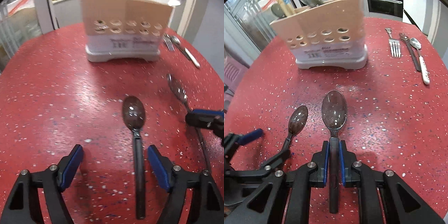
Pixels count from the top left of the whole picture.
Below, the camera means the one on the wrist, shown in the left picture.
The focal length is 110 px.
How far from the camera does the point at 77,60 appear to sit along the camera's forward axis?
204 millimetres

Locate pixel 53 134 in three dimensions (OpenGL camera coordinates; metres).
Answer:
(-0.080, -0.030, -0.131)

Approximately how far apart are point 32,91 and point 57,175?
17.9 cm

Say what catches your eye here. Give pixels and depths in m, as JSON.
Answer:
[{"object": "smaller dark-handled spoon", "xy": [133, 111], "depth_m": 0.136}]

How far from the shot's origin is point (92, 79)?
0.175 meters

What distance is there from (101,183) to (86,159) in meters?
0.033

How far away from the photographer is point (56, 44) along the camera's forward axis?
25.7 cm

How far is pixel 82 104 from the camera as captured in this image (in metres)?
0.152

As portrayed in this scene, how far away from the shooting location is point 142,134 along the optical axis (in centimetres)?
13.1

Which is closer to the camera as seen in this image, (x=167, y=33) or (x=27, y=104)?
(x=27, y=104)

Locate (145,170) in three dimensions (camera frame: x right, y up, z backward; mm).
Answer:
(40, -69, -110)

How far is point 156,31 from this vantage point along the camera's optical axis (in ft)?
0.467

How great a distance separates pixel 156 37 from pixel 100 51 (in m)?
0.108

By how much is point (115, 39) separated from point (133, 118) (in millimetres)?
138

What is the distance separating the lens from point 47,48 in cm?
25.5

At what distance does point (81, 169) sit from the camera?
0.365 feet

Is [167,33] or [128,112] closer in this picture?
[128,112]

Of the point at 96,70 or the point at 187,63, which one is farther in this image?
the point at 187,63
